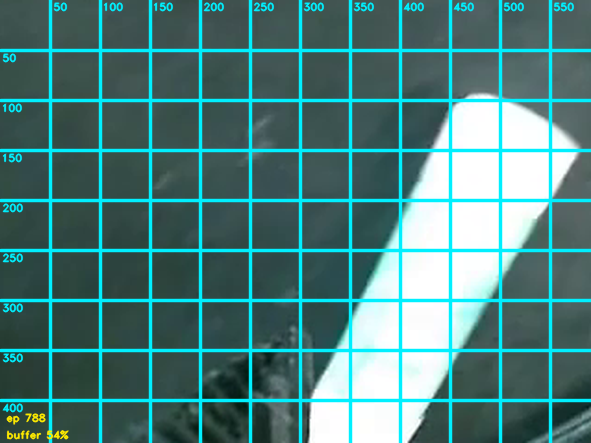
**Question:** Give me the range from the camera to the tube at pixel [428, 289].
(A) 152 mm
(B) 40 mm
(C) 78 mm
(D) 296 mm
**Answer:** A

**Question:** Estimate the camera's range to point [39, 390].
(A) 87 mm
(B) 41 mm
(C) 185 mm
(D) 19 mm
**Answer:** C

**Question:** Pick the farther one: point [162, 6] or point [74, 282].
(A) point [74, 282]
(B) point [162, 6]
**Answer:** A

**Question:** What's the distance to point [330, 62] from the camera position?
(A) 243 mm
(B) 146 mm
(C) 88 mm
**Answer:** B

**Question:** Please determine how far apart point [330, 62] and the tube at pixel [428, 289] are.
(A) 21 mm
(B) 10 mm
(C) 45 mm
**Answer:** C

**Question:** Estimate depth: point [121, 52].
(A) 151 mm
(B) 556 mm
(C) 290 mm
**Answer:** A

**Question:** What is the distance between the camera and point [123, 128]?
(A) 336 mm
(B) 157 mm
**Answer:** B

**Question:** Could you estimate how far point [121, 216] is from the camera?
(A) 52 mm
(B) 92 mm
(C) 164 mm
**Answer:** C

